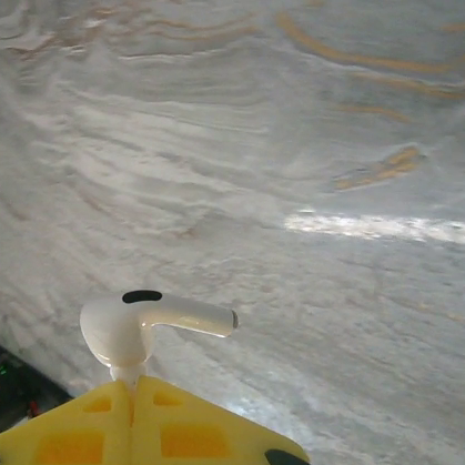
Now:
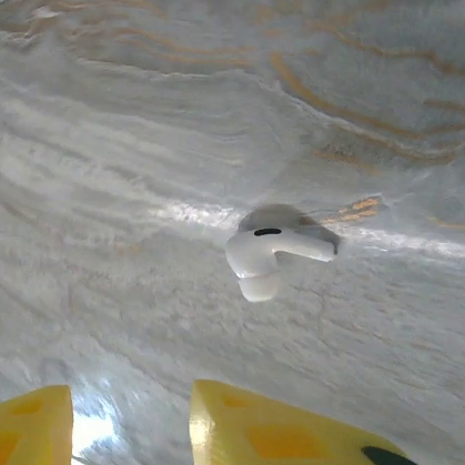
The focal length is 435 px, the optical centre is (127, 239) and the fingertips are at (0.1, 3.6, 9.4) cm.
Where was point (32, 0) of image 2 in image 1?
[81, 14]
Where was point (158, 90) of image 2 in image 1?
[185, 72]
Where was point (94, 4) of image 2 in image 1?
[125, 5]
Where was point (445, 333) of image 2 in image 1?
out of view
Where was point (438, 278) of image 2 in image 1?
out of view
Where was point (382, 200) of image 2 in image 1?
[418, 149]
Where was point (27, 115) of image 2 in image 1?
[91, 117]
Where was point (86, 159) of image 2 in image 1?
[139, 149]
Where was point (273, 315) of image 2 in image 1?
[329, 295]
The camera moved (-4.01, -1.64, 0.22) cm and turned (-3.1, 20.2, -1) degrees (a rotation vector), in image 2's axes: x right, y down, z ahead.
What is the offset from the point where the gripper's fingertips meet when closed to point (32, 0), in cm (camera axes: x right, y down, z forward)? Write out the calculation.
Same point in image 1: (81, 14)
Lens distortion: small
With the camera's turn undone = (81, 14) rotated by (3.1, -20.2, 1) degrees = (-87, -46)
Parallax in x = -87 − 32 = -119 px
Pixels from centre = -87 − 127 = -214 px
Depth = (focal length × move right − pixels from centre × move ahead) ÷ parallax = (435 × (-4.01) − (-214) × 0.22) ÷ (-119) = (-1744.35 − (-47.08)) ÷ (-119) = -1697.27 ÷ (-119) = 14.3 cm
Right of the camera = (x − centre x) × depth ÷ focal length = (32 − 127) × 14.3 ÷ 435 = -3.1 cm
Down from the camera = (y − centre y) × depth ÷ focal length = (0 − 239) × 14.3 ÷ 435 = -7.9 cm
Offset = (right, down, depth) − fingertips = (-3.1, -7.9, 14.3) − (0.1, 3.6, 9.4) = (-3.2, -11.5, 4.9) cm
Would the fingertips close on that exact spot? no
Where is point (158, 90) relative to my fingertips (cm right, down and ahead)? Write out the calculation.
Same point in image 1: (185, 72)
Lens distortion: small
With the camera's turn undone = (185, 72) rotated by (3.1, -20.2, 1) degrees = (33, 41)
Parallax in x = 33 − 158 = -125 px
Pixels from centre = 33 − 127 = -94 px
Depth = (focal length × move right − pixels from centre × move ahead) ÷ parallax = (435 × (-4.01) − (-94) × 0.22) ÷ (-125) = (-1744.35 − (-20.68)) ÷ (-125) = -1723.67 ÷ (-125) = 13.8 cm
Right of the camera = (x − centre x) × depth ÷ focal length = (158 − 127) × 13.8 ÷ 435 = 1.0 cm
Down from the camera = (y − centre y) × depth ÷ focal length = (90 − 239) × 13.8 ÷ 435 = -4.7 cm
Offset = (right, down, depth) − fingertips = (1.0, -4.7, 13.8) − (0.1, 3.6, 9.4) = (0.9, -8.3, 4.4) cm
Would the fingertips close on that exact spot? no
